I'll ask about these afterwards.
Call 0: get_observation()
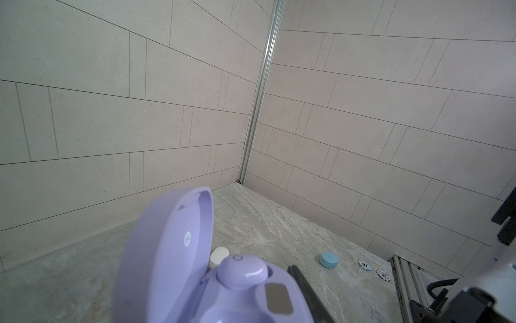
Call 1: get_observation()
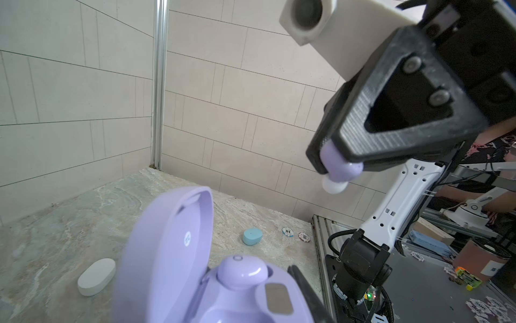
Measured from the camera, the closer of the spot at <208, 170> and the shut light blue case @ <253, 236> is the shut light blue case @ <253, 236>.
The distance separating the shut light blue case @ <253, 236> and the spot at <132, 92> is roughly 61.6 centimeters.
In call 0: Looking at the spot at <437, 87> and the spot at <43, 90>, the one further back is the spot at <437, 87>.
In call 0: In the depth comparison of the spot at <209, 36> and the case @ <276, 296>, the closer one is the case @ <276, 296>.
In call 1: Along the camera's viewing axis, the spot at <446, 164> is 38.4 centimeters out.
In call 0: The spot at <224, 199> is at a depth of 76.5 centimeters.
